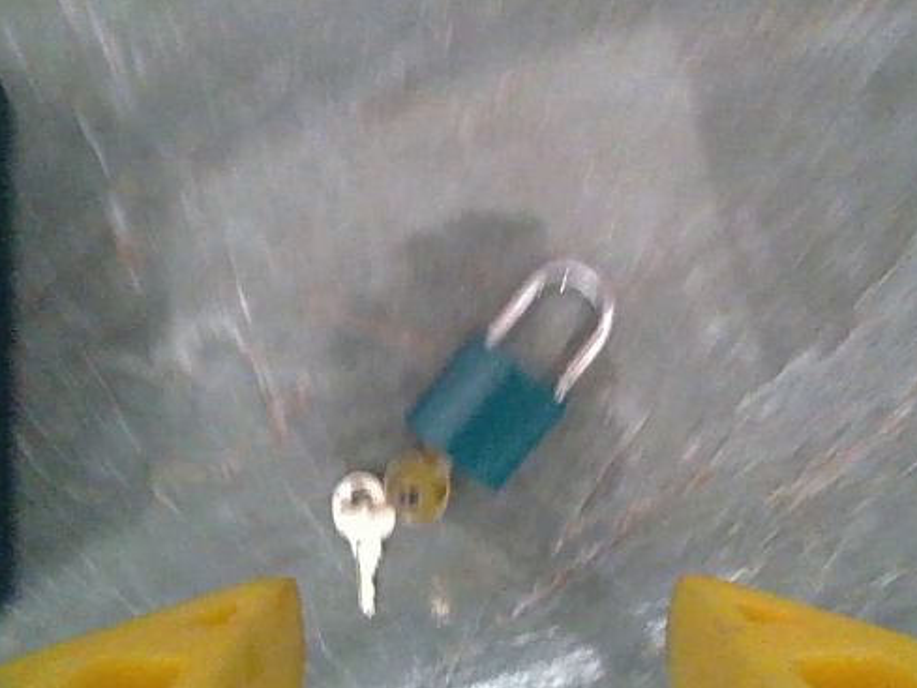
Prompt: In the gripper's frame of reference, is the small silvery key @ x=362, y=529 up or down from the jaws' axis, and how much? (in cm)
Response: Down: 3.5 cm.

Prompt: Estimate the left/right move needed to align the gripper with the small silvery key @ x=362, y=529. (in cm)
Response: Left: 2.7 cm.

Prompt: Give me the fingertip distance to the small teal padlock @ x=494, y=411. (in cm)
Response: 5.9 cm.

